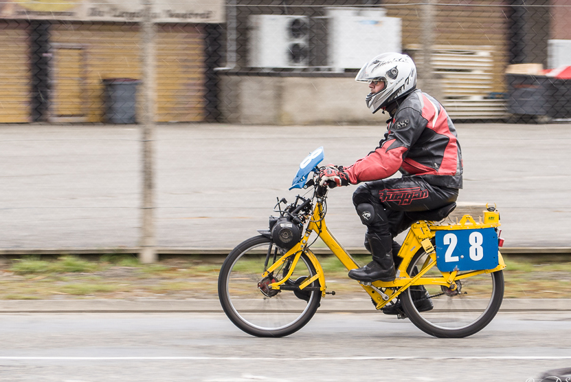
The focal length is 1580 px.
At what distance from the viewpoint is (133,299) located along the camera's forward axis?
499 inches

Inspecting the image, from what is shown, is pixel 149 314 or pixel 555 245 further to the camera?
pixel 555 245

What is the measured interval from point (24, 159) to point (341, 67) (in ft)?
16.1

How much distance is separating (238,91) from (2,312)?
18.5 feet

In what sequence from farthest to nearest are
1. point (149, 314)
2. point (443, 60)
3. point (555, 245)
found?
point (443, 60), point (555, 245), point (149, 314)

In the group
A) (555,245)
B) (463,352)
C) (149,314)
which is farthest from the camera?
(555,245)

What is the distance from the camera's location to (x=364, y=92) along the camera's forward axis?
14107 millimetres

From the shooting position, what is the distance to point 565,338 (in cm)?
1083

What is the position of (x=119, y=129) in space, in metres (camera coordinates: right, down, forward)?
(-1.73, -0.65, 16.47)

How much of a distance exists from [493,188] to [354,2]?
355 cm

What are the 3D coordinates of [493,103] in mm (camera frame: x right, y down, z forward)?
(2518, -1059, 19153)

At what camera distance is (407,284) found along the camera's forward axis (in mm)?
10666

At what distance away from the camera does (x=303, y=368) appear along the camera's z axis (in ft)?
30.8

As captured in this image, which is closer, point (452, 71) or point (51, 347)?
point (51, 347)

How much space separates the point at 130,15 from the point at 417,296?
675 cm

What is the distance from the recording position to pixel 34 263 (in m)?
14.1

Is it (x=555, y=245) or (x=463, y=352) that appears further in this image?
(x=555, y=245)

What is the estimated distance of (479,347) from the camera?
10401 mm

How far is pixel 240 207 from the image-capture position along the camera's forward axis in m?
18.5

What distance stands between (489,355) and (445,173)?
1.21 metres

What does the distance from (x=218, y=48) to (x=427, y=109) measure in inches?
322

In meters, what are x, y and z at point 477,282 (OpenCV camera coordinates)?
(1.31, 0.62, 10.75)

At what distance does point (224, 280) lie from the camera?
10.6 metres
